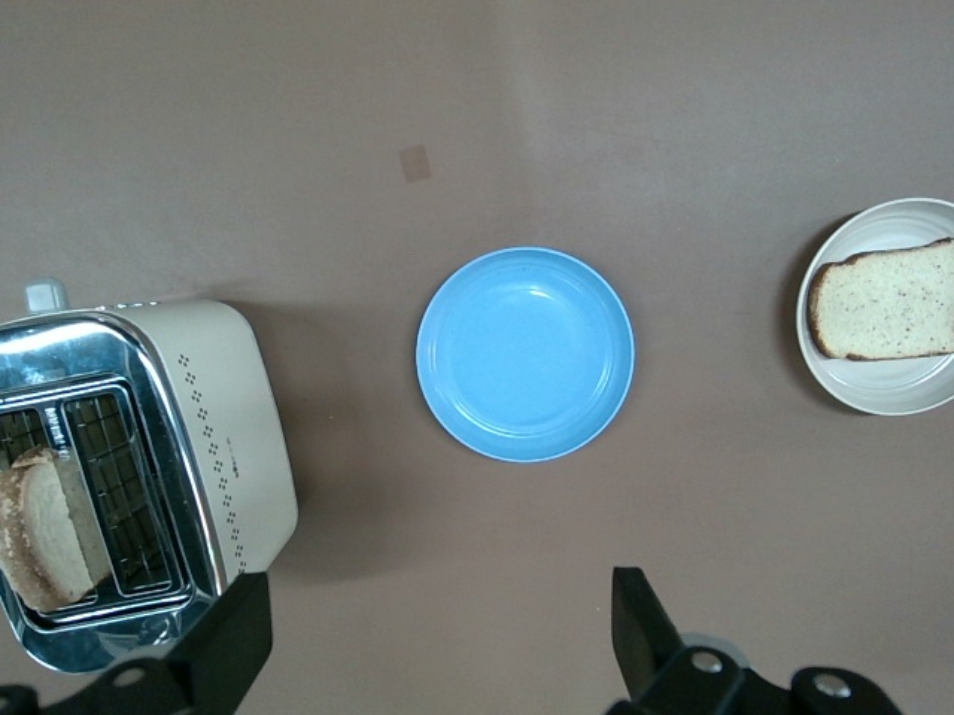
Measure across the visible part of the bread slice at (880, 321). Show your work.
Actual span ~ 9.9 cm
Opposite edges: (880, 252), (880, 359)
Span in the image = 359 - 252 = 107 px
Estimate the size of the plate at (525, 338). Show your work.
Actual span ~ 20.0 cm
Opposite edges: (416, 354), (634, 354)
Span in the image = 634 - 416 = 218 px
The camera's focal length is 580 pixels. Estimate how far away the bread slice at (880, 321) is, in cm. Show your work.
Distance = focal length * actual span / span in the image = 580 * 9.9 / 107 = 53.7 cm
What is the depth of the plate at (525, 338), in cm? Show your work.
Distance = focal length * actual span / span in the image = 580 * 20.0 / 218 = 53.2 cm
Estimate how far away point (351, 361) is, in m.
0.550
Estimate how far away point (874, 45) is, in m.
0.511
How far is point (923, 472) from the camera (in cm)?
57.0
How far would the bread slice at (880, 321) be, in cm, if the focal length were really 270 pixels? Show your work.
Distance = focal length * actual span / span in the image = 270 * 9.9 / 107 = 25.0 cm
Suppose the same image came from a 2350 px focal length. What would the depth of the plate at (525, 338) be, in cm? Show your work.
Distance = focal length * actual span / span in the image = 2350 * 20.0 / 218 = 215.6 cm
